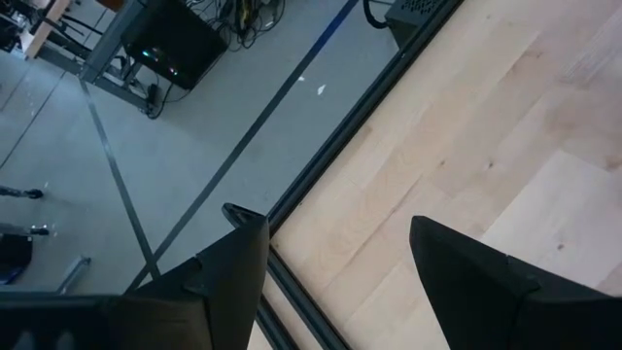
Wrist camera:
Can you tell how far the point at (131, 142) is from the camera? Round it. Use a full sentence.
Seen from the camera, the point at (131, 142) lies at a depth of 2.7 m.

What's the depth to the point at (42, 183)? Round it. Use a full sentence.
The range from the camera to the point at (42, 183) is 3.3 m.

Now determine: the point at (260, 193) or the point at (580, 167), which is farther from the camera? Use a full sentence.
For the point at (260, 193) versus the point at (580, 167), the deeper object is the point at (260, 193).

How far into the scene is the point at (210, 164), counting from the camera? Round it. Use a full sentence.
In this image, the depth of the point at (210, 164) is roughly 2.0 m.

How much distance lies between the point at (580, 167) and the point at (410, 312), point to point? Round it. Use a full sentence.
The distance from the point at (580, 167) to the point at (410, 312) is 0.2 m.

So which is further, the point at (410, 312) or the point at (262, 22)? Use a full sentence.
Between the point at (410, 312) and the point at (262, 22), the more distant from the lens is the point at (262, 22).

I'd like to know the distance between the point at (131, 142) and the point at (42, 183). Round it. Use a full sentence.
Taking depth into account, the point at (131, 142) and the point at (42, 183) are 1.5 m apart.

